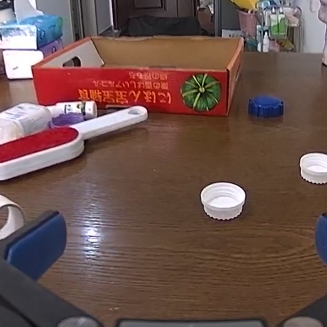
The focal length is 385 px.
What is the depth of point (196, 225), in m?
0.338
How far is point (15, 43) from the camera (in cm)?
74.1
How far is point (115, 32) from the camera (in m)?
4.912
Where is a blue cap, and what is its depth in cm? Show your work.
Location: (264, 107)
Edges: (248, 107), (284, 107)
Apparent span = 284 − 248 = 36 px
Real span ≈ 5.3 cm
Depth = focal length × real span / apparent span = 385 × 5.3 / 36 = 56.7 cm
